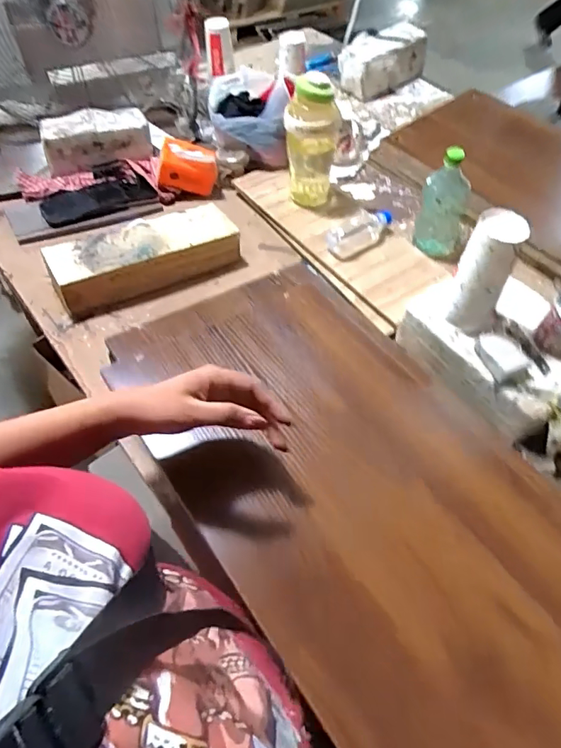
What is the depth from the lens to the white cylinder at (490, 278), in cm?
74.8
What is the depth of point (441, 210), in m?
0.911
